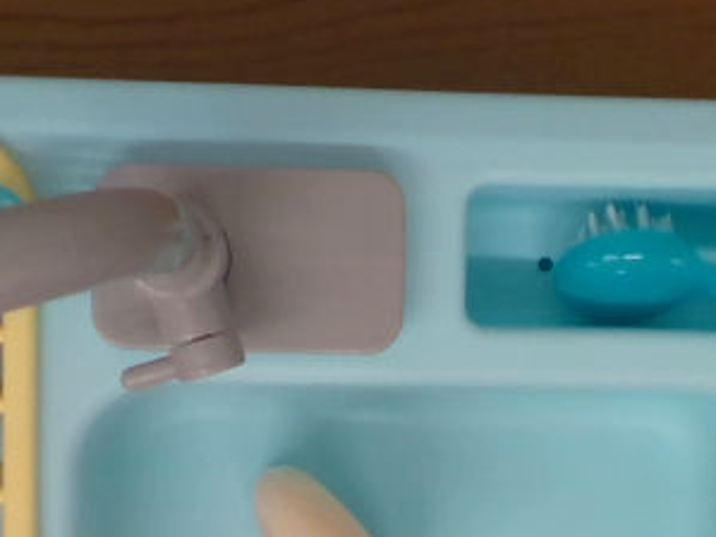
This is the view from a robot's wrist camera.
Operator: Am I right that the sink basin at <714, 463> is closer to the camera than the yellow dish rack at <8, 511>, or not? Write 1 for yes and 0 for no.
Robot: 0
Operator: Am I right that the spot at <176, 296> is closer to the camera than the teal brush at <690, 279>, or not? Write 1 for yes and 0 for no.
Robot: 1
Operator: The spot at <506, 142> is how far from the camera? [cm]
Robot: roughly 41.3 centimetres
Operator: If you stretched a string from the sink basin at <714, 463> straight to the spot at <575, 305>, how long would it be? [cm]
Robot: roughly 7.0 centimetres
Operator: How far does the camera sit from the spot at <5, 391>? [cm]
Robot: roughly 39.4 centimetres
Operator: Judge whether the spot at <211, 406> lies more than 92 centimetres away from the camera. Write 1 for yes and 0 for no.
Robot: 0
